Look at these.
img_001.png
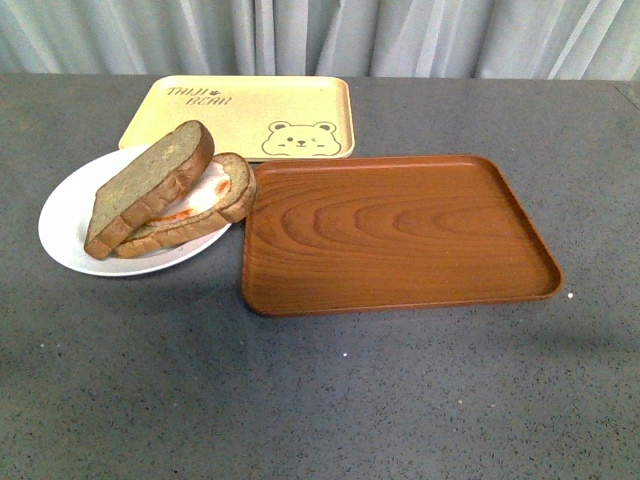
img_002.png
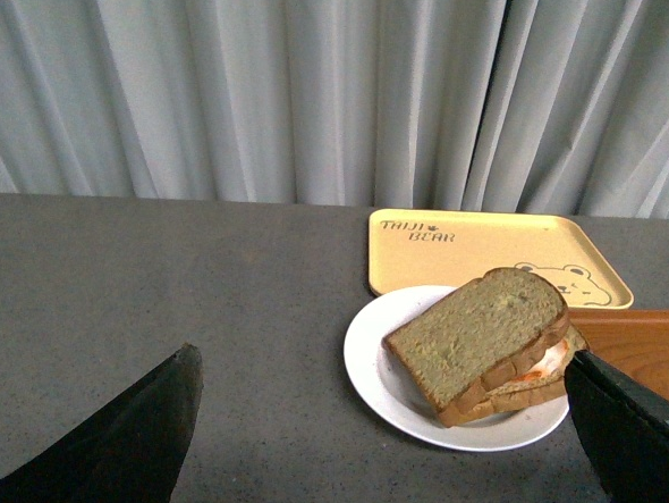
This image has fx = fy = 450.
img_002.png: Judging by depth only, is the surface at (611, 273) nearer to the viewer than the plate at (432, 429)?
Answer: no
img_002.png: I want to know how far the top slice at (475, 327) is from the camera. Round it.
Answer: approximately 38 cm
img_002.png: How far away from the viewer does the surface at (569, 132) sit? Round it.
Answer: approximately 66 cm
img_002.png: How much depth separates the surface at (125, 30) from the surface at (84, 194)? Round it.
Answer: approximately 18 cm
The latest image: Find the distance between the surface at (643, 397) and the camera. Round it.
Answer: approximately 8 cm
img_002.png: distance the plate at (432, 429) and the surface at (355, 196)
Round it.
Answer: approximately 49 cm
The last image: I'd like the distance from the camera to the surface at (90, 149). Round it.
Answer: approximately 75 cm
